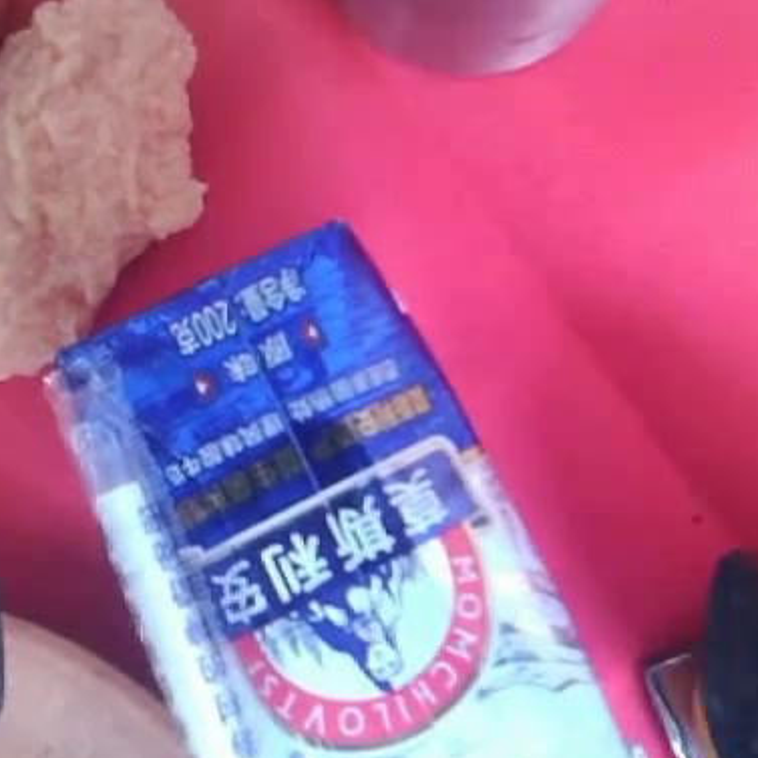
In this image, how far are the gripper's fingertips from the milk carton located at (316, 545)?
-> 1.1 cm.
